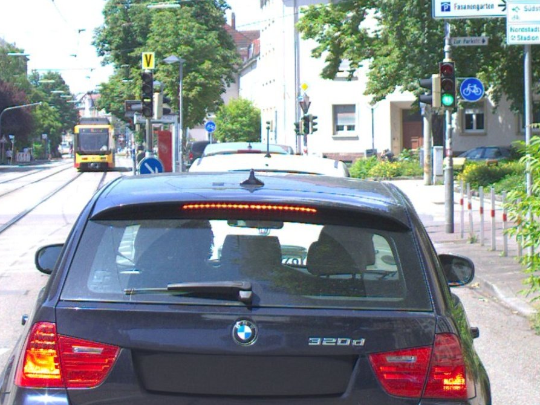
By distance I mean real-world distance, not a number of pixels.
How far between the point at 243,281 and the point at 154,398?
886 mm

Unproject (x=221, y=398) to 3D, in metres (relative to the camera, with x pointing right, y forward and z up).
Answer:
(-0.16, 6.77, -0.63)

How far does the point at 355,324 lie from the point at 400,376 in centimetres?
22

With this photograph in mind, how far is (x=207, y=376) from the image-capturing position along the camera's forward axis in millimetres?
6737

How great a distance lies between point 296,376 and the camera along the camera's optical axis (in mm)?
6742

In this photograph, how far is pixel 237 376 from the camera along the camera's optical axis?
265 inches

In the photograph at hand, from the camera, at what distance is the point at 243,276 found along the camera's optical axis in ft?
24.3

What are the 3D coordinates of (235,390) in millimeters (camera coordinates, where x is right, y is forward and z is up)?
(-113, 6770, -610)

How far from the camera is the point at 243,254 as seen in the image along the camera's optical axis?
760 cm

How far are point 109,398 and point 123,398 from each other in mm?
49

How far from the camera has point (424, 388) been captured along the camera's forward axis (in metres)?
6.81

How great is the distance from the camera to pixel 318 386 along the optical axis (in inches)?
268

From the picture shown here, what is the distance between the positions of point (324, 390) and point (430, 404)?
0.35m

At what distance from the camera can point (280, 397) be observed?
6.75m

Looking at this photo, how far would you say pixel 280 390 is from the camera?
675 centimetres

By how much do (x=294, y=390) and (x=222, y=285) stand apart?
6.34ft

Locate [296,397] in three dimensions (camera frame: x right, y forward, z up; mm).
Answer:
(84, 6743, -630)

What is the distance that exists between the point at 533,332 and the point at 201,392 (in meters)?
12.4
